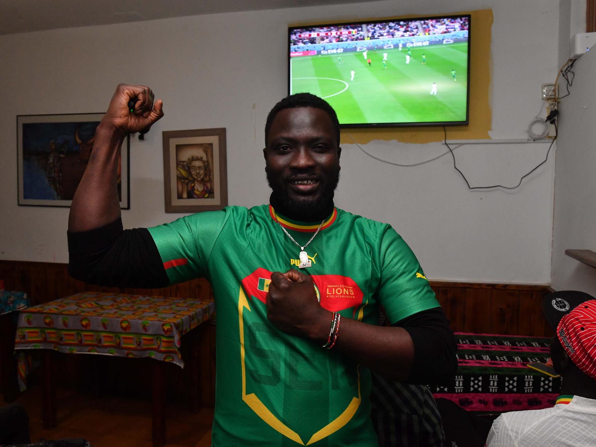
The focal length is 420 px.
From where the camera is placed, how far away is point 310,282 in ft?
2.95

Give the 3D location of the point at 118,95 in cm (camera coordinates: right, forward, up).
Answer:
(-40, 95, 28)

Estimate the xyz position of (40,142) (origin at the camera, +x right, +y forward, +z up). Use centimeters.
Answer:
(-207, 344, 65)

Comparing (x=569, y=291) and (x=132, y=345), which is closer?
(x=569, y=291)

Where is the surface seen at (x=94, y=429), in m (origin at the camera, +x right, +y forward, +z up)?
(-1.32, 2.78, -1.34)

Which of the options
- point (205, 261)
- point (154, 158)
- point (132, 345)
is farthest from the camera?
point (154, 158)

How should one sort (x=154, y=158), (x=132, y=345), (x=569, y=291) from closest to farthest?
(x=569, y=291), (x=132, y=345), (x=154, y=158)

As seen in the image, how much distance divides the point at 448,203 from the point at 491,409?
4.17 feet

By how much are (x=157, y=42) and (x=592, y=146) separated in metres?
2.88

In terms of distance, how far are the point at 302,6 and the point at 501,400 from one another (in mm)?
2670

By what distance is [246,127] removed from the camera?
3.05 metres

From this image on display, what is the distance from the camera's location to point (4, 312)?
9.82 feet

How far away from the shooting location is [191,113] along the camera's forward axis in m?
3.13

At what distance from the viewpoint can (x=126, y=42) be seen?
10.5ft

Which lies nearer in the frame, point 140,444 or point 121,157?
point 140,444

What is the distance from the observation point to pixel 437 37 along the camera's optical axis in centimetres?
265

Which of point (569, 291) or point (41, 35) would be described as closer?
point (569, 291)

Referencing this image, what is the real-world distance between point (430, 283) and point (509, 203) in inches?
28.3

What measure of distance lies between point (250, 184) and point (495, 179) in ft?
5.41

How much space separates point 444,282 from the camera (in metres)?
2.78

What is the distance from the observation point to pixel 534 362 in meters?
2.12

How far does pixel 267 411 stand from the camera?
0.92m

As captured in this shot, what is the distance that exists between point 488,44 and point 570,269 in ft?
4.79
